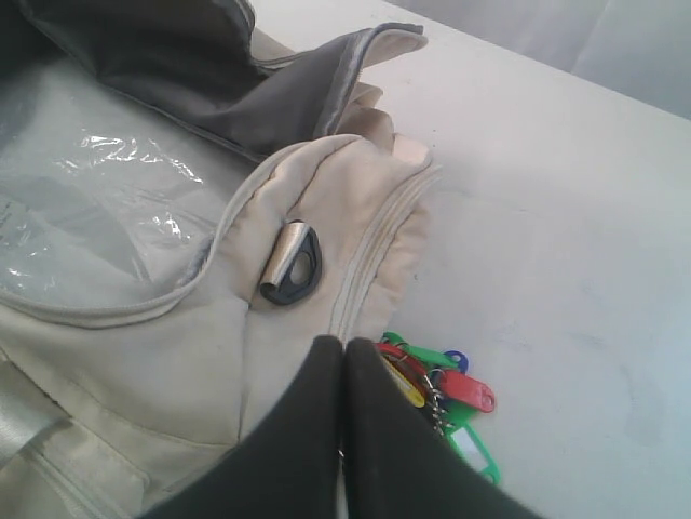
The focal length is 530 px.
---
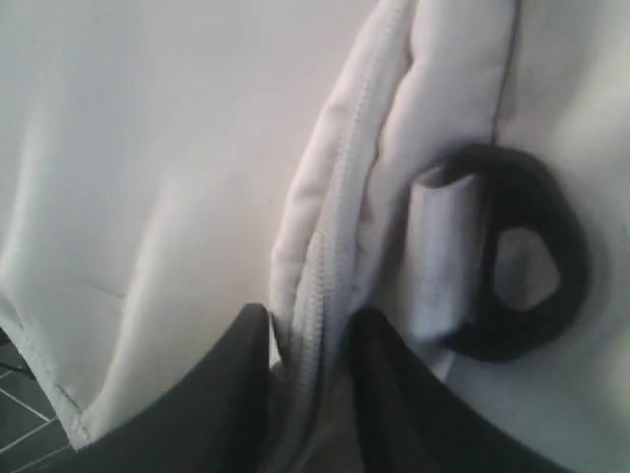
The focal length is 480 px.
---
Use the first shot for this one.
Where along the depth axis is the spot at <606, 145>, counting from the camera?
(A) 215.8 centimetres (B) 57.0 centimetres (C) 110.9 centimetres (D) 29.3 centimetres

(B) 57.0 centimetres

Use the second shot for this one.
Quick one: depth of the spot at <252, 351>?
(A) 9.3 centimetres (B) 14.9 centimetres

(A) 9.3 centimetres

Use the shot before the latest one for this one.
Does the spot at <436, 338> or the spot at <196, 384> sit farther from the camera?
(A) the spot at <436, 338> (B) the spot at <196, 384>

(A) the spot at <436, 338>

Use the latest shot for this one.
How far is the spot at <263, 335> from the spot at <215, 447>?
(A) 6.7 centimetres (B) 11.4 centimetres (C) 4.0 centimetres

(C) 4.0 centimetres

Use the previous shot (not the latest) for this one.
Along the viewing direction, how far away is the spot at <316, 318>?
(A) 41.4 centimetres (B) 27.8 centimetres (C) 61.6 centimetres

(B) 27.8 centimetres

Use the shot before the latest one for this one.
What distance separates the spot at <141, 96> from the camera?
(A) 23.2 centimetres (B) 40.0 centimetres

(B) 40.0 centimetres

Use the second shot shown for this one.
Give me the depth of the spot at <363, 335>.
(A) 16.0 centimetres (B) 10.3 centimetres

(B) 10.3 centimetres

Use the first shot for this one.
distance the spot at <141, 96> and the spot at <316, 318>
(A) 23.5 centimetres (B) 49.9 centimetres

(A) 23.5 centimetres

